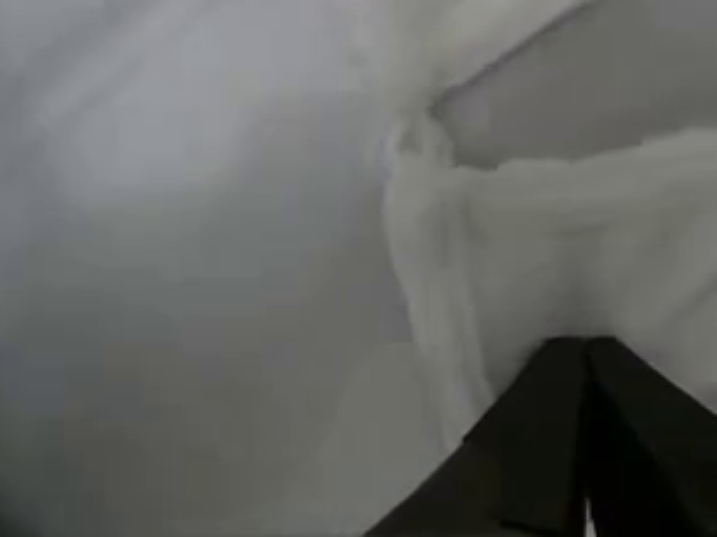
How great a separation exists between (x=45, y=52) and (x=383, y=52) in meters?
0.05

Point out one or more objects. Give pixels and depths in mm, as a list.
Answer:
- cloth (631,264): 102 mm

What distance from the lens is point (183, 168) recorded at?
0.12m

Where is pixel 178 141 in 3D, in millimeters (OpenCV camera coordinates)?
(-25, -18, 118)

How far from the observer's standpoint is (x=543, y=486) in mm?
65

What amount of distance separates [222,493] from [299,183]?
58mm

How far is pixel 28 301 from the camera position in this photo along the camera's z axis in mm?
139

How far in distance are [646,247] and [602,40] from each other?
2.8 centimetres

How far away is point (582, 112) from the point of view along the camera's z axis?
0.10m

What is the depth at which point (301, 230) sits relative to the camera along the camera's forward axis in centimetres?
11.7

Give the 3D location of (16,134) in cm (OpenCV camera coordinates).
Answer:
(-5.0, -2.0, 12.8)

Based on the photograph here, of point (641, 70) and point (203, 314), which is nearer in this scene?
point (641, 70)

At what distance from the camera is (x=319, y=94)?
108 mm

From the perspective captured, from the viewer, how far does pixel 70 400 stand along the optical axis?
0.14 m

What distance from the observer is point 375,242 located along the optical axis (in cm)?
11.3

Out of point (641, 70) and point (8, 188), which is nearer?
point (641, 70)

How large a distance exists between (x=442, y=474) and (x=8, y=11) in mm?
92
